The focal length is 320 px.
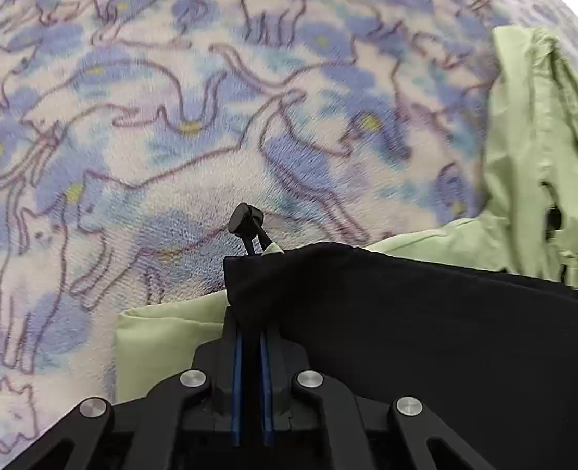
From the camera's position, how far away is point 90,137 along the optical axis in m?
0.167

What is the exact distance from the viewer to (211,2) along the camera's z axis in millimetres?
207

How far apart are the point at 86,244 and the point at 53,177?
0.171ft

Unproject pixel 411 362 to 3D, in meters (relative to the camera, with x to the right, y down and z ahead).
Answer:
(0.059, 0.059, 0.134)

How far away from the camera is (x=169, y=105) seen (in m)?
0.179

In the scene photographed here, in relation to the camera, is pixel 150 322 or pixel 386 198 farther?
pixel 386 198

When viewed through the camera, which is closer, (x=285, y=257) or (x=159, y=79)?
(x=285, y=257)

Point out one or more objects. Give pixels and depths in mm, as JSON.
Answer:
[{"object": "blanket", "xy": [141, 117], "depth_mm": 175}]

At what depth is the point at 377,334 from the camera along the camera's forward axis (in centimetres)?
13.3

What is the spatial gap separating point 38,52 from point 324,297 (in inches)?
10.86

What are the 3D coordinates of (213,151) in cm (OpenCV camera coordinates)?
(-4.2, -4.8, 17.5)

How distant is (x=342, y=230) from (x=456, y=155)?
4.16 inches

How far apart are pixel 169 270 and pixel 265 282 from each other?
0.067 metres

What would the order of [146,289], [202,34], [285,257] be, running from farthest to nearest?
[202,34], [146,289], [285,257]

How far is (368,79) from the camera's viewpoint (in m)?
0.203

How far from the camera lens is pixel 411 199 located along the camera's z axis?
0.607 ft

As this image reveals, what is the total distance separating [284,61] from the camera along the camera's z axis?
0.198 m

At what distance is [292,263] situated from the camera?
0.395ft
